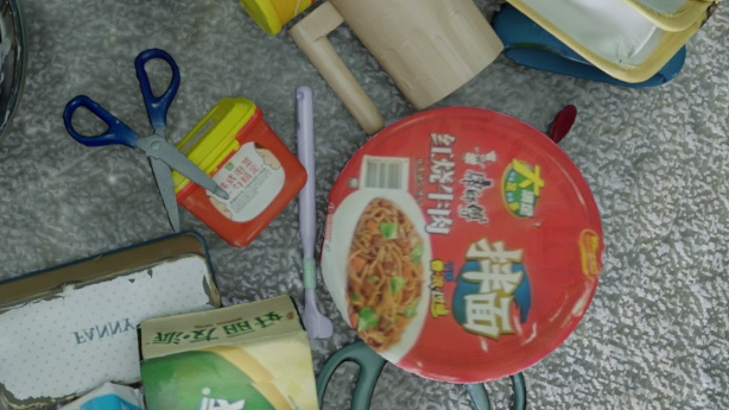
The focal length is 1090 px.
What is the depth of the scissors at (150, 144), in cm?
76.1
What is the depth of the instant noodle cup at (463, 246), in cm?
78.3
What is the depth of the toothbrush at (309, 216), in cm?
81.6
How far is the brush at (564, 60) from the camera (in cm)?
79.7
